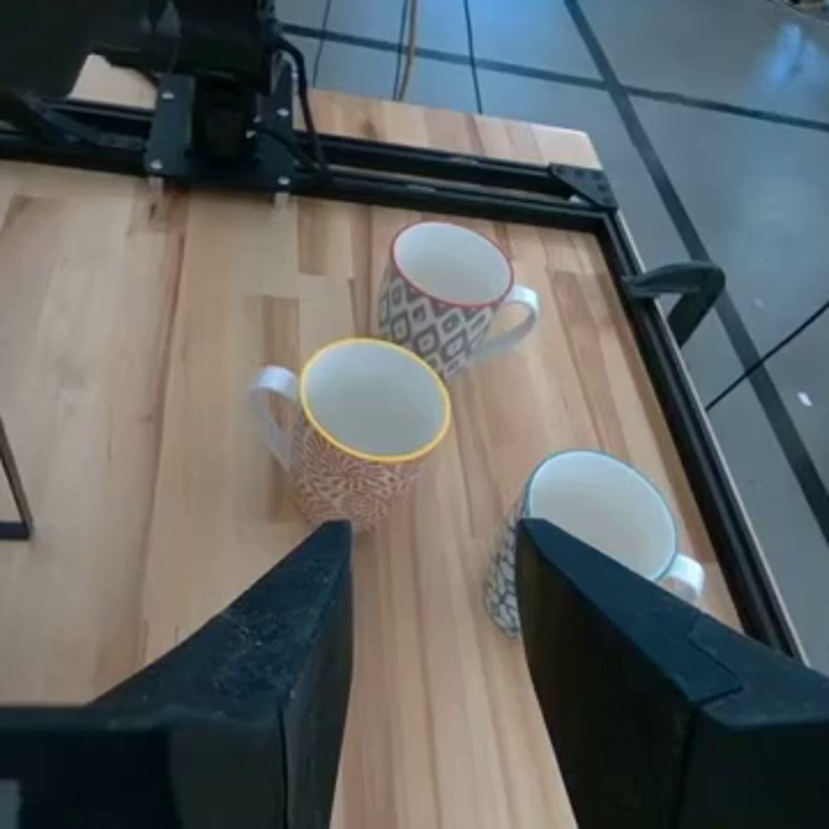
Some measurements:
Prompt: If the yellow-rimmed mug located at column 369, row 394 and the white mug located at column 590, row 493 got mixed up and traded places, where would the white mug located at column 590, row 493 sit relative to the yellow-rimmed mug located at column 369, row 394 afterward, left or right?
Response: left

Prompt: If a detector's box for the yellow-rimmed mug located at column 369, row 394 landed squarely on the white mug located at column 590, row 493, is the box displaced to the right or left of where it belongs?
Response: right

